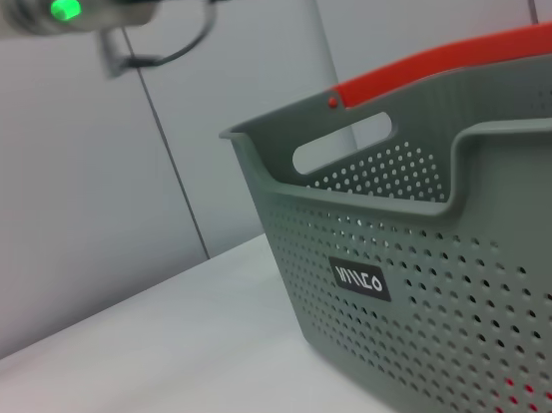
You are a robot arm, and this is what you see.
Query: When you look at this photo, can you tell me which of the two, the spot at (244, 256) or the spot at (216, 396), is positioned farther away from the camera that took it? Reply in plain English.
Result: The spot at (244, 256) is farther.
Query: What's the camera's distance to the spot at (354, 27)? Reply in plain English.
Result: Roughly 787 mm from the viewpoint.
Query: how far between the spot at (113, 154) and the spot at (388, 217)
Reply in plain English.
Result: The distance is about 560 mm.
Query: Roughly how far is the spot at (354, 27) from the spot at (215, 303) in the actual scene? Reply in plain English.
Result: Best guess: 397 mm.
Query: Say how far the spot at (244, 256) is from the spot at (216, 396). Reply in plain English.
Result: The distance is about 315 mm.
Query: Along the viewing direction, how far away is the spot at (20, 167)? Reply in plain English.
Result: The depth is 749 mm.
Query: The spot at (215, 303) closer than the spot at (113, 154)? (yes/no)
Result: yes
